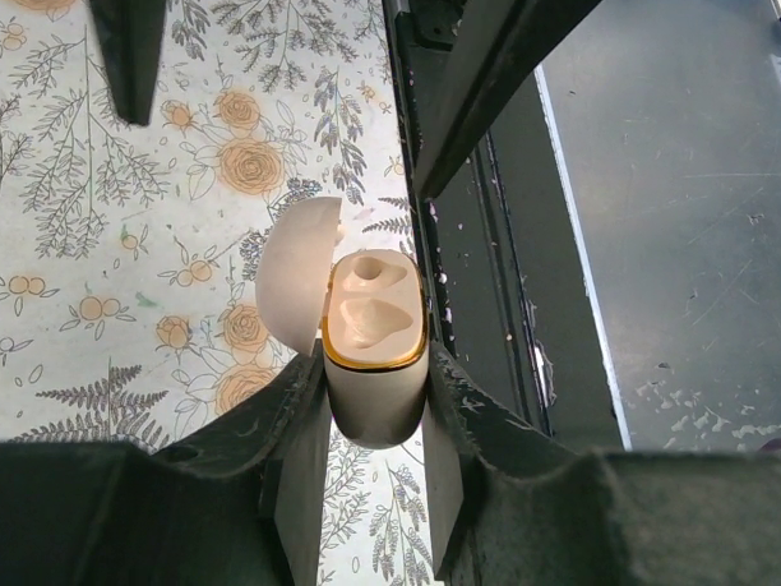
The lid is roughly 1.5 cm across.
